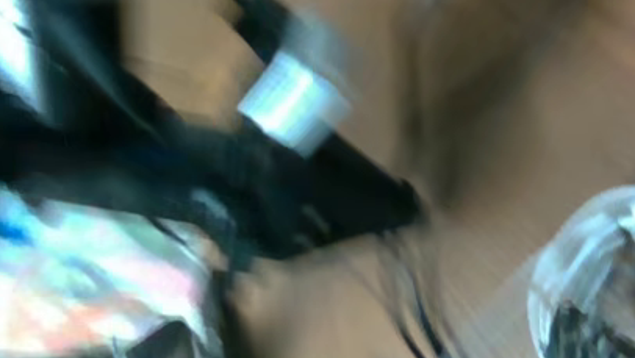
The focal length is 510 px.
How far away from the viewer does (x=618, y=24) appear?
0.20 meters

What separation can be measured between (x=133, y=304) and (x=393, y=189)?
0.97 meters

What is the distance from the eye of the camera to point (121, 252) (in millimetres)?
1043

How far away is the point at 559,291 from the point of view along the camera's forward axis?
0.676ft

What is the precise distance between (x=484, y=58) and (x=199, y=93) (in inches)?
27.32

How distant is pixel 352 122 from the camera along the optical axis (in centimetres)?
39.8

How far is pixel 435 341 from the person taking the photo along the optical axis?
10.75 inches

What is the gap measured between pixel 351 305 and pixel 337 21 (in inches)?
9.77

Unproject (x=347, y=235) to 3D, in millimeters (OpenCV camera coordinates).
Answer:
(17, 30, 268)

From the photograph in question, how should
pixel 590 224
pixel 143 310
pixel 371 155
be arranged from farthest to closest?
pixel 143 310
pixel 371 155
pixel 590 224

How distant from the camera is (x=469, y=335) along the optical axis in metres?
0.25

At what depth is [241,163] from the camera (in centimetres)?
24.1

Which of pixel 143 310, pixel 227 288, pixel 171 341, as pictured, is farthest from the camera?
pixel 143 310

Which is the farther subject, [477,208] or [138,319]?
[138,319]

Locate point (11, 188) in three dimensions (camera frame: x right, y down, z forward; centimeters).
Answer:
(-13.9, 0.4, 24.3)

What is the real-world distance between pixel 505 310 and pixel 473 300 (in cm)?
2.2

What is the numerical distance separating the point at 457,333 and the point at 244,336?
1.098 feet

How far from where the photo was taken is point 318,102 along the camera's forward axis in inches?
7.99

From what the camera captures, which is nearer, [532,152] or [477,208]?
[532,152]

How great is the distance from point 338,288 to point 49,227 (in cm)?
78.4

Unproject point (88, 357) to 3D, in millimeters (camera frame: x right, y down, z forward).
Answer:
(-200, 157, 462)

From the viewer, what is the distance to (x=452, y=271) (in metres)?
0.27

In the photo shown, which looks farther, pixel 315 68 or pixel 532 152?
pixel 532 152
